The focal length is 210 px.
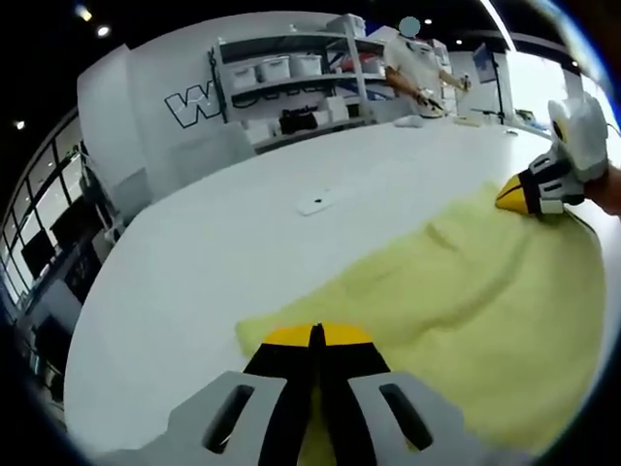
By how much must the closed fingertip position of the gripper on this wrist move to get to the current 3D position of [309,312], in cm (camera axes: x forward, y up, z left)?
(0.4, -0.1, 0.1)

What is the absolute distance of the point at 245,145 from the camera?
40.44 inches

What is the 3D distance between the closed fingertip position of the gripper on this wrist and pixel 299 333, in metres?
0.031

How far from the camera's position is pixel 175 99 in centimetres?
150.0

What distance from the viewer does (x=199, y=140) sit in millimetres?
874

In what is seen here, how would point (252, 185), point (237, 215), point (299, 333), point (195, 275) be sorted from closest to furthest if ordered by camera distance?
point (299, 333), point (195, 275), point (237, 215), point (252, 185)

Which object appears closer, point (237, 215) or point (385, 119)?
point (237, 215)

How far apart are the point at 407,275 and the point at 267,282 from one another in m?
0.111

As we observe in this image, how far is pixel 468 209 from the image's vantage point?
0.181 metres

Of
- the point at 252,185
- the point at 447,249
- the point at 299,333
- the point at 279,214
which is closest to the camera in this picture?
the point at 299,333

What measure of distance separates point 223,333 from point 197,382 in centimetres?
4.5

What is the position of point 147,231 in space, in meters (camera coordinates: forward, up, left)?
(0.369, 0.003, 0.399)

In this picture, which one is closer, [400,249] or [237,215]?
[400,249]

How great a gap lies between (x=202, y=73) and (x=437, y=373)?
2694 mm

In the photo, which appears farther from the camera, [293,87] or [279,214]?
[293,87]

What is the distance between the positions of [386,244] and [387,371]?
4.96 inches

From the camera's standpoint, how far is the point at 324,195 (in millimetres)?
287

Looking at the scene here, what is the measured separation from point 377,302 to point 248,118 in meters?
2.489

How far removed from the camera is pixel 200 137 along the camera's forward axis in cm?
87.5

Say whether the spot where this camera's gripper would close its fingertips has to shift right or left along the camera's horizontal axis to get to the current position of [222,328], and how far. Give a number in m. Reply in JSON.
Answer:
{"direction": "left", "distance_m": 0.067}

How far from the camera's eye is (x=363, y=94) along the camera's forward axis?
193.3cm

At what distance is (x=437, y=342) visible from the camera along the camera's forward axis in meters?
0.088

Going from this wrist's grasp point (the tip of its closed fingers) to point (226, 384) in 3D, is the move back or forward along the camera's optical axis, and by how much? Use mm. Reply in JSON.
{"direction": "back", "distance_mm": 73}

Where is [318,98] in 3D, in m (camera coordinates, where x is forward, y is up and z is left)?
(2.362, 1.810, -0.047)

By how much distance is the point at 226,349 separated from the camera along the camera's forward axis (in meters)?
0.117

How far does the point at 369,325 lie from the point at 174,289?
19.8 cm

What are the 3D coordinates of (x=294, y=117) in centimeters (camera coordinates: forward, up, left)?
(176.9, 110.9, 20.0)
